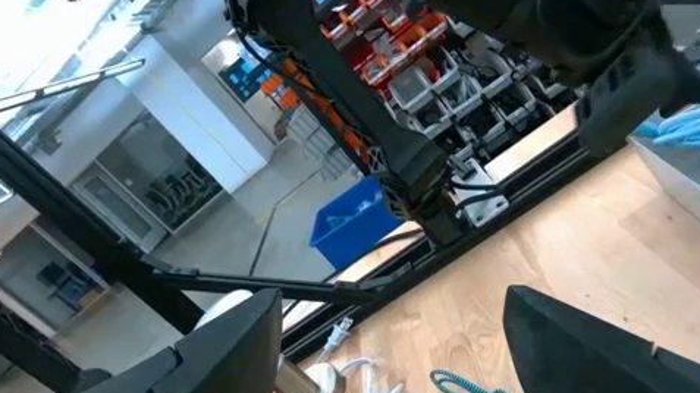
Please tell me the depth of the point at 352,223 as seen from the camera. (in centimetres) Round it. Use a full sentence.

Seen from the camera, the point at 352,223 lies at a depth of 234 cm.

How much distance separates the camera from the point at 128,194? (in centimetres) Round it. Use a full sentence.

Seen from the camera, the point at 128,194 lies at a depth of 558 cm.

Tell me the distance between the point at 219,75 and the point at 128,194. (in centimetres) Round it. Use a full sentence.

The 3D distance between the point at 219,75 and the point at 128,194 comes to 177 cm.

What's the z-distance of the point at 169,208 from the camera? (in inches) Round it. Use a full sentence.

From the viewpoint of this photo, the point at 169,208 is 225 in away.

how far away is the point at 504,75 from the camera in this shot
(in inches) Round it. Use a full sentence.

The range from the camera to the point at 504,75 is 85 in.

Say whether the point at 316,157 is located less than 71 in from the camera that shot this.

no

